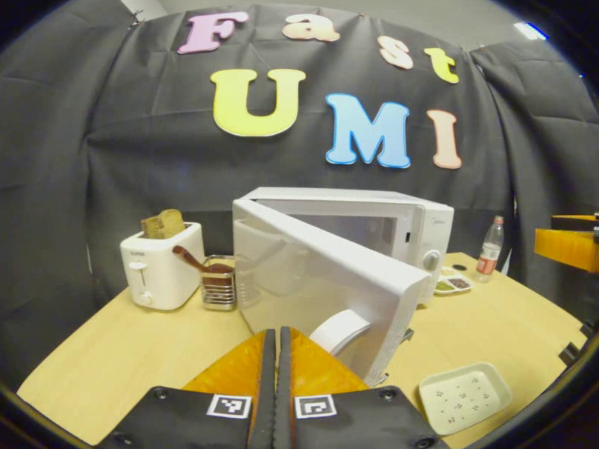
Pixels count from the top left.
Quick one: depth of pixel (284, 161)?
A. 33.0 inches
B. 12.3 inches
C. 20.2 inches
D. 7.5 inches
A
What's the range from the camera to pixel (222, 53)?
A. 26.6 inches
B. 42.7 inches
A
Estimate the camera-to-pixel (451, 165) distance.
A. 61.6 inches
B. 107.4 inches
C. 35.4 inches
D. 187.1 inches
C
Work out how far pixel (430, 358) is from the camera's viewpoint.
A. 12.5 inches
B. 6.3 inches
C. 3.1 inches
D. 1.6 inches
A
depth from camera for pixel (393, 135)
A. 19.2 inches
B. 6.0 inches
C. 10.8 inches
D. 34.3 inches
D
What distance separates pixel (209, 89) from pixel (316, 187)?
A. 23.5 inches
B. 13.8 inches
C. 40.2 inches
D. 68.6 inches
A
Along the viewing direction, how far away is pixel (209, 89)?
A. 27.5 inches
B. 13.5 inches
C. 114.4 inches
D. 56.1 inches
A
